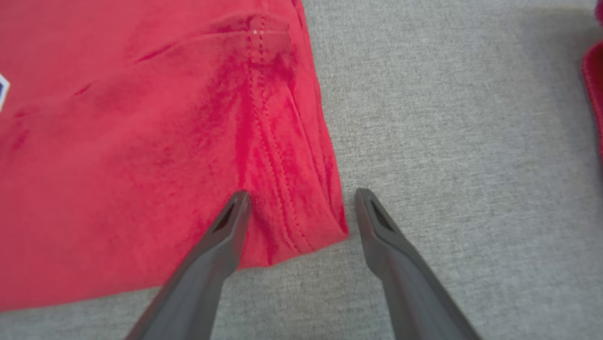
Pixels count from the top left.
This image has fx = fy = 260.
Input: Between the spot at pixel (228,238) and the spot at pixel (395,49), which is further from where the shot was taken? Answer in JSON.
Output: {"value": "spot at pixel (395,49)"}
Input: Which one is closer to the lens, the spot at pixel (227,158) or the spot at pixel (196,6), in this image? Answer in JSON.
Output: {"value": "spot at pixel (227,158)"}
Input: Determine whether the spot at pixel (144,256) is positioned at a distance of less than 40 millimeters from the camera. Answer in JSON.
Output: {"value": false}
